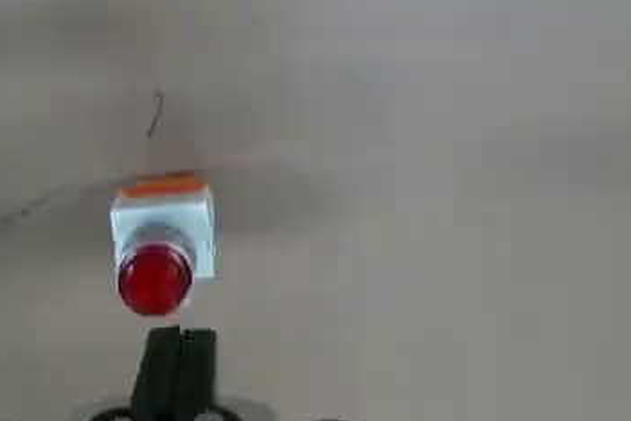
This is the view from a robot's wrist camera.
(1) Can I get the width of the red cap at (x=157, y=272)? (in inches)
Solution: 0.9 inches
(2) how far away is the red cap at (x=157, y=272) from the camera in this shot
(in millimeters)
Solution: 230 millimeters
